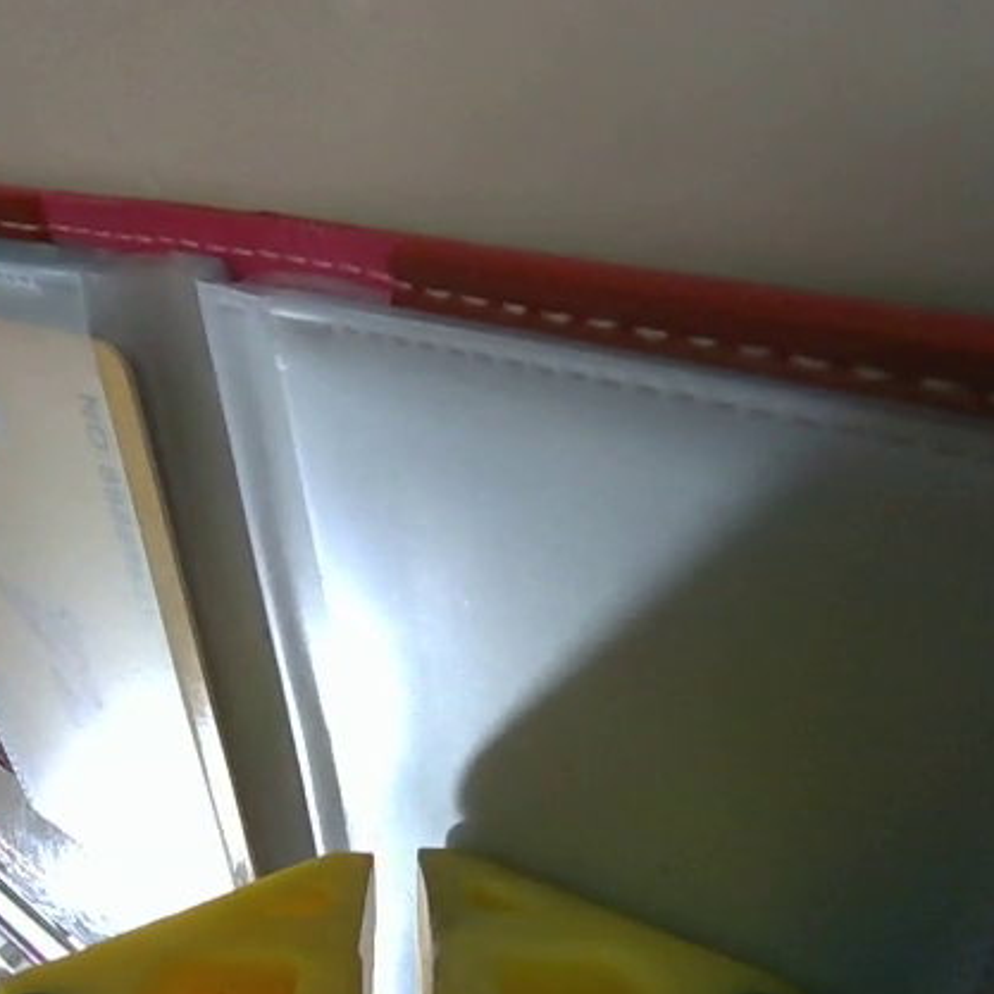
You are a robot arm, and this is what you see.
Input: quick one: wrist camera frame, up or down for the fingers to point at the card holder at column 766, row 656
Output: up
Input: what depth is the card holder at column 766, row 656 at
Use m. Digits only.
Output: 0.057
Input: How much do the fingers need to go left or right to get in line with the card holder at column 766, row 656? Use m. Digits only. Use signs: + is right.
Output: 0.022
